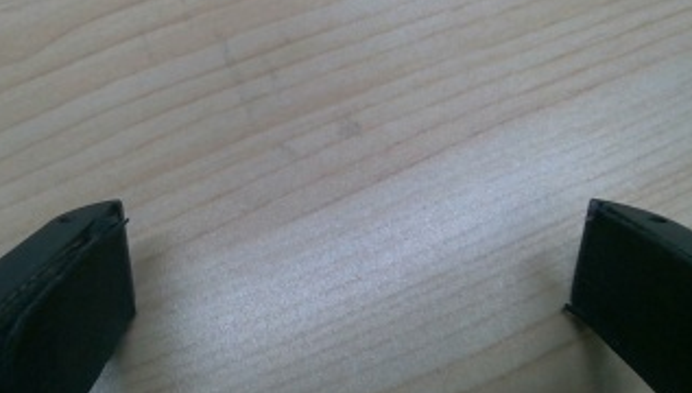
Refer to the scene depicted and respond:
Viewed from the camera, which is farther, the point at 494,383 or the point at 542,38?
the point at 542,38

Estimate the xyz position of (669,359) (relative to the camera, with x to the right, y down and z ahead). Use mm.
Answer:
(46, 23, 73)

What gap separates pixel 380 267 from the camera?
10.3cm

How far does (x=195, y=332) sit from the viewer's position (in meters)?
0.10

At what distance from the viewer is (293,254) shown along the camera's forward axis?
0.10 meters

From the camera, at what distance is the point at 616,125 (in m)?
0.12

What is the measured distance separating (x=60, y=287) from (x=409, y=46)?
0.329 feet

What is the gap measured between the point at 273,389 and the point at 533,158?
0.08m

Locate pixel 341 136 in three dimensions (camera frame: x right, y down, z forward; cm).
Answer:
(-0.1, -1.5, 11.5)

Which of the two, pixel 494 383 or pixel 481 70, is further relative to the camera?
pixel 481 70

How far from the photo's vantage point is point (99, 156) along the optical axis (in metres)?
0.11

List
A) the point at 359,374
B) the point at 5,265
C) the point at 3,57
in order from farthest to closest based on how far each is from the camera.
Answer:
the point at 3,57 > the point at 359,374 > the point at 5,265

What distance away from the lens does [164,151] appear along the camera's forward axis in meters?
0.11

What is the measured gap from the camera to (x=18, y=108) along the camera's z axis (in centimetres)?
11.2

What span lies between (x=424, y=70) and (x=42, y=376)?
0.345ft

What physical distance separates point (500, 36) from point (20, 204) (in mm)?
128

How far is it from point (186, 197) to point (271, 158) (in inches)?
0.86

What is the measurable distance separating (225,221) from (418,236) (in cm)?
4.3

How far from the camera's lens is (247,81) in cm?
11.9

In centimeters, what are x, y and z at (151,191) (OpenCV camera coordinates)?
(-4.5, -0.1, 10.6)

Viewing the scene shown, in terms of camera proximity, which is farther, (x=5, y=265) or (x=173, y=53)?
(x=173, y=53)

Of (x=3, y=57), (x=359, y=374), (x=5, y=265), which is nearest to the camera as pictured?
(x=5, y=265)

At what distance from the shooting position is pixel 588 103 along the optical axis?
12.4cm
